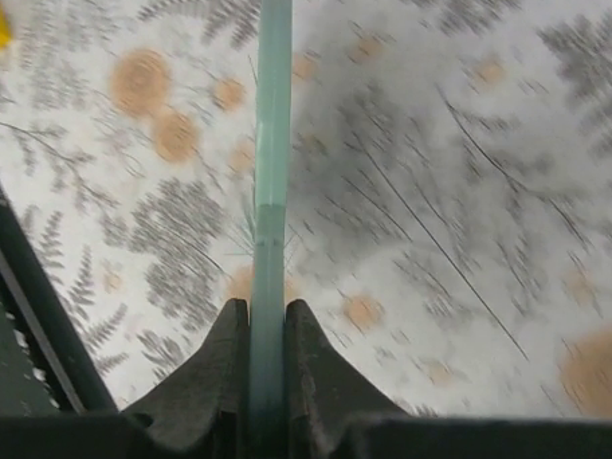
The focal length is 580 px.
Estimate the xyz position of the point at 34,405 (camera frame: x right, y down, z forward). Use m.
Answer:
(-0.166, 0.108, 0.342)

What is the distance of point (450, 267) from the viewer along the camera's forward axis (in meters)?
0.29

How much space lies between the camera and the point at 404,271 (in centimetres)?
29.4

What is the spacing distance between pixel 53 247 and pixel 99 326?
58 millimetres

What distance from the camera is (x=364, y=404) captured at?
8.3cm

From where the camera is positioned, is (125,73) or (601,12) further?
(125,73)

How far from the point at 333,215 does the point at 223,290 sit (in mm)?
73

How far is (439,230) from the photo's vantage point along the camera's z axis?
29.0 cm

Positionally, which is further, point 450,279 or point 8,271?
point 8,271

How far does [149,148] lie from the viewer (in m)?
0.33

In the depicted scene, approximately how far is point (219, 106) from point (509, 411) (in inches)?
8.50

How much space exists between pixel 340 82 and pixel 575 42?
112mm

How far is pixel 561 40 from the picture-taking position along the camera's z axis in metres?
0.28

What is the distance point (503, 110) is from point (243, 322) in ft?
0.69

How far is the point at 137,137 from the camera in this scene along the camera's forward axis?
334 mm

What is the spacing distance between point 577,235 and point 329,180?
0.12 m

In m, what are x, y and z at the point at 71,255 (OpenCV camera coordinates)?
(-0.141, 0.016, 0.341)

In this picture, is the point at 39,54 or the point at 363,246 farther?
the point at 39,54

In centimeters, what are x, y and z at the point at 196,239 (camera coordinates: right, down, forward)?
(-6.1, 0.6, 32.2)

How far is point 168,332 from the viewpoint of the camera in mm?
323

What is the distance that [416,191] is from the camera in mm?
294
